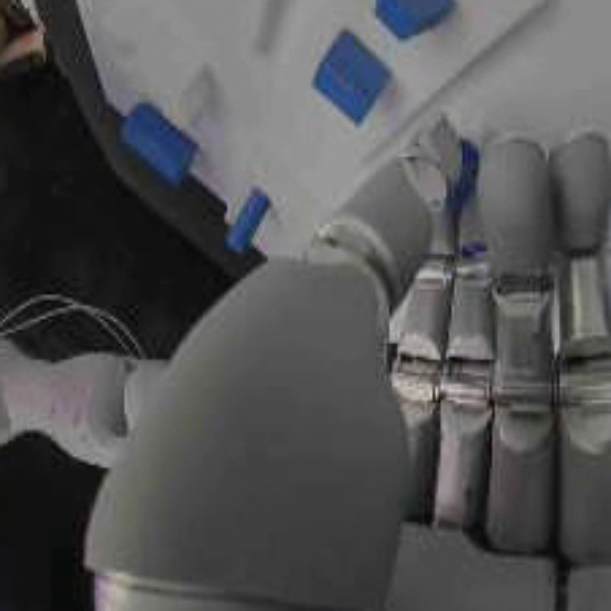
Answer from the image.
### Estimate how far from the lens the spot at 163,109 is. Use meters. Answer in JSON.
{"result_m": 0.280}

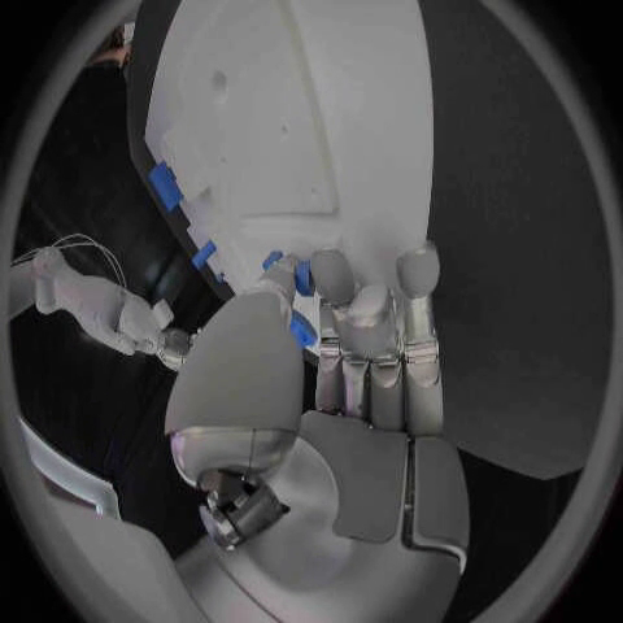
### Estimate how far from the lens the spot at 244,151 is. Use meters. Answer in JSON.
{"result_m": 0.092}

